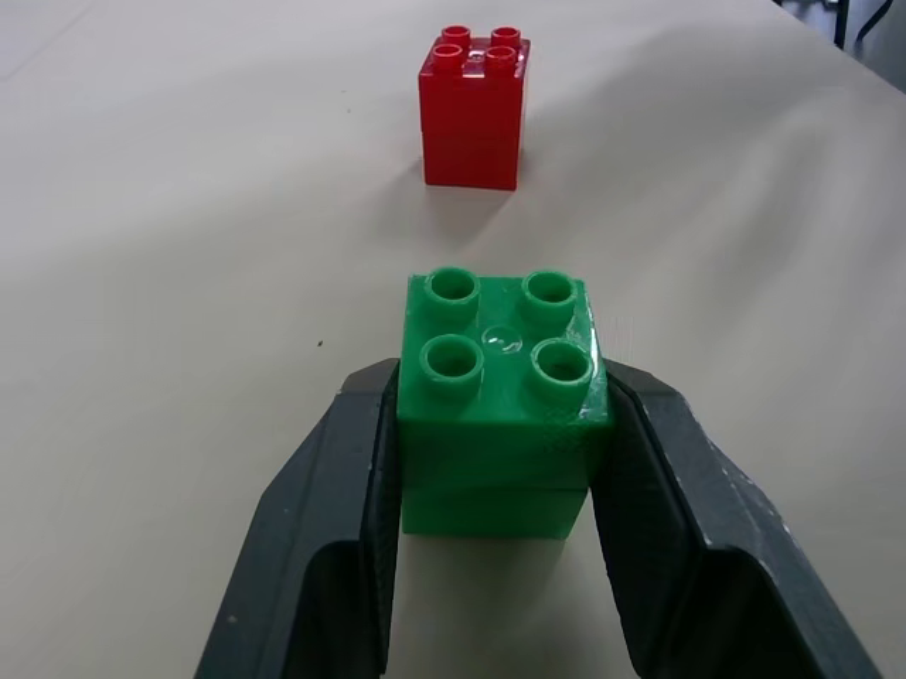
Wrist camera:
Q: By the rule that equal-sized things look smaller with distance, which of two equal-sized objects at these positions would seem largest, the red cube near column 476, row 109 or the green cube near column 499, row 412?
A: the green cube
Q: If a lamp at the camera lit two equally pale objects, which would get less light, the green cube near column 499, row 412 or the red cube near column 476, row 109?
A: the red cube
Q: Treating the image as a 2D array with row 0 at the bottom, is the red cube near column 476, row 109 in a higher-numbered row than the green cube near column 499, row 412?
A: yes
